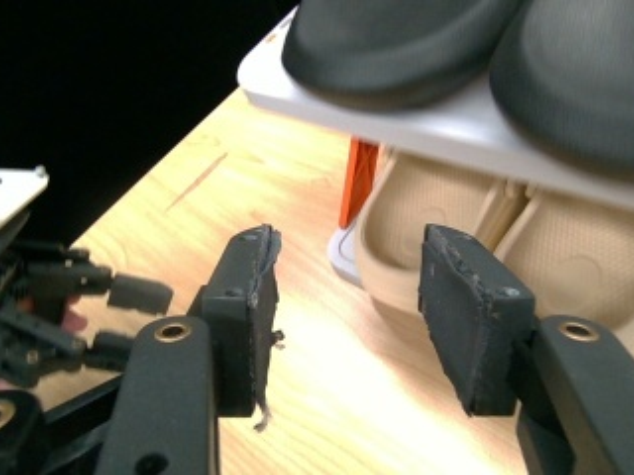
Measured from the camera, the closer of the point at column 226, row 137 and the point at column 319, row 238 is the point at column 319, row 238.
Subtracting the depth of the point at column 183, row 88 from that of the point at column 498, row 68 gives -40.9 inches.
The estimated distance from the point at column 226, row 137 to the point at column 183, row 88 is 32.8 inches.
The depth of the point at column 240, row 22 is 49.9 inches.
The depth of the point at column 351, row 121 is 6.8 inches.
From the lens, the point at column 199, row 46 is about 46.7 inches away.
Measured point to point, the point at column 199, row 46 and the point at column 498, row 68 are 47.1 inches apart.
